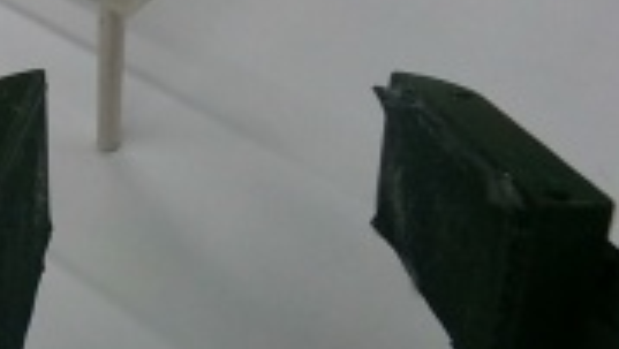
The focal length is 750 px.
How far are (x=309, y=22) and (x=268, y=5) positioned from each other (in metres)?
0.014

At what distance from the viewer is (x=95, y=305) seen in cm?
17.3

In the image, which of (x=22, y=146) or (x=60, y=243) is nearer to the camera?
(x=22, y=146)

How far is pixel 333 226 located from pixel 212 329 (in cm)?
3.9

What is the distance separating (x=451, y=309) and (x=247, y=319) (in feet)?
0.310

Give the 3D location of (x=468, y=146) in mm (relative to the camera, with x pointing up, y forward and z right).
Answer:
(3, 84, 16)

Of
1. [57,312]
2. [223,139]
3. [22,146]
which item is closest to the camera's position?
[22,146]

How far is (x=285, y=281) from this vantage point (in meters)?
0.182

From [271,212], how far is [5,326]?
4.68 inches

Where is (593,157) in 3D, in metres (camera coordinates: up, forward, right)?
(0.005, 0.208, 0.069)

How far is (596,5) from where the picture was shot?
0.763ft

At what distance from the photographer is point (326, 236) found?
0.620 ft

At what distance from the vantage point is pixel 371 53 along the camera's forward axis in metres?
0.217

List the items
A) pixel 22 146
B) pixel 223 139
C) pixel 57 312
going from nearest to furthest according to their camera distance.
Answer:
pixel 22 146 → pixel 57 312 → pixel 223 139

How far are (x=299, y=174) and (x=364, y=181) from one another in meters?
0.016

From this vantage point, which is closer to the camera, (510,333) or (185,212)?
(510,333)

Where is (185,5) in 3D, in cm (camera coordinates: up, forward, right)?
(5.0, 21.9, -3.7)

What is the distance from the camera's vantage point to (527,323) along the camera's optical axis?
8.0cm

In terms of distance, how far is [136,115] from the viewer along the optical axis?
199 millimetres

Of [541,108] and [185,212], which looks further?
[541,108]

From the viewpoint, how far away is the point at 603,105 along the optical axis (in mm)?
215

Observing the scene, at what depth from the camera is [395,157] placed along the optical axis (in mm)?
99

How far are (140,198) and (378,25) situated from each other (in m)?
0.086
